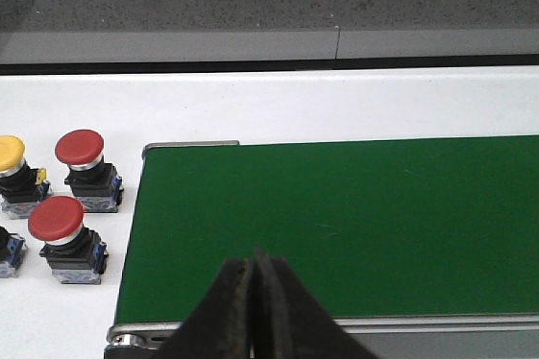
Before I pick it up, is the red button cap @ (78, 148) wider than 5 centimetres?
Answer:
no
Please tell me the depth of the red button cap @ (78, 148) as seen from the camera.
Answer:
37.7 centimetres
